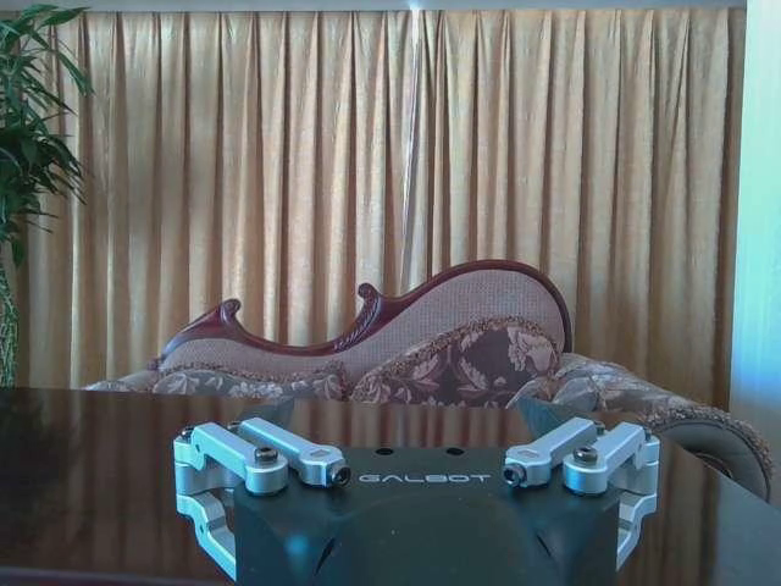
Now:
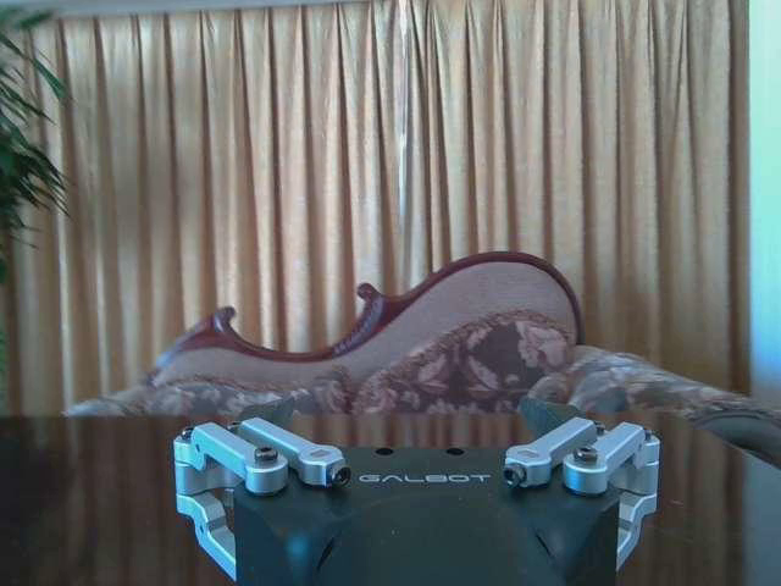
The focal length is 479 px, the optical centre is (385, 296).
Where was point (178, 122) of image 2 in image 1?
[193, 118]
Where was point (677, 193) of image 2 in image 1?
[671, 211]
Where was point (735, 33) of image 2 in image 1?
[733, 61]
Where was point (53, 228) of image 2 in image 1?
[68, 215]
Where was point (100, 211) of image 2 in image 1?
[114, 201]
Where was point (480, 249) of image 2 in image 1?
[478, 256]
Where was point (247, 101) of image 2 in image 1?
[260, 102]
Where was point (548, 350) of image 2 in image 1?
[535, 356]
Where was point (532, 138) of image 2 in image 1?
[534, 151]
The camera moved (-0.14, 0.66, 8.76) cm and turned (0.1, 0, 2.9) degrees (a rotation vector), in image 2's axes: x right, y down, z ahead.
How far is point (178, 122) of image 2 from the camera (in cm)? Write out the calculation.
Match in image 1: (193, 118)
Lens distortion: small
With the camera's turn undone = (193, 118) rotated by (-0.1, 0, -2.9) degrees = (184, 129)
Disparity in y = 129 - 122 = 7 px, too small to triangulate
Estimated depth ≈ 239.7 cm
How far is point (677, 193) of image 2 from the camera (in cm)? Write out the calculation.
Match in image 1: (671, 211)
Lens distortion: small
With the camera's turn undone = (671, 211) rotated by (-0.1, 0, -2.9) degrees = (666, 198)
Disparity in x = 666 - 677 = -11 px
Pixels from centre = 666 - 385 = 281 px
Depth = (focal length × move right - pixels from centre × move ahead) / disparity = (479 × (-0.14) - 281 × 8.76) / (-11) = (-67.06 - 2461.56) / (-11) = -2528.62 / (-11) = 229.9 cm
